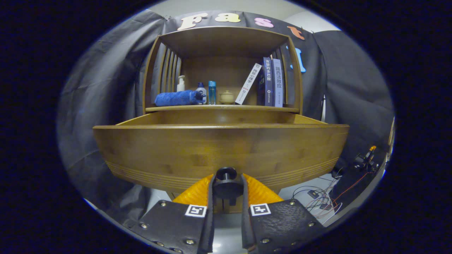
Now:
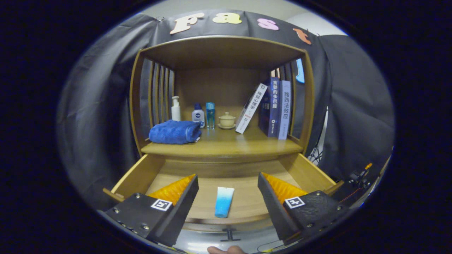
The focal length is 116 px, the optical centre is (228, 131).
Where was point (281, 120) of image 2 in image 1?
[276, 90]
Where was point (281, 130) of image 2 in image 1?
[277, 98]
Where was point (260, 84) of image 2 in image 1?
[255, 64]
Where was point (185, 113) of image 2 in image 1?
hidden
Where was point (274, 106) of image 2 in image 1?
[268, 79]
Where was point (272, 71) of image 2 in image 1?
[266, 57]
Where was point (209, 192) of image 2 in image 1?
hidden
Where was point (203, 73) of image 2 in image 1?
[207, 60]
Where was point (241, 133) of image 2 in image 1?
[240, 104]
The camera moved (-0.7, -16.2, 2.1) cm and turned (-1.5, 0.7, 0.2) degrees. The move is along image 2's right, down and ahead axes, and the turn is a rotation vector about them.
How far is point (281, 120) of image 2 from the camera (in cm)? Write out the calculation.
Match in image 1: (276, 90)
Lens distortion: too large to triangulate
Depth by eye: about 39.1 cm
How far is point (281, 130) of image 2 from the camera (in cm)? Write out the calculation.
Match in image 1: (277, 98)
Lens distortion: too large to triangulate
Depth by eye: about 40.2 cm
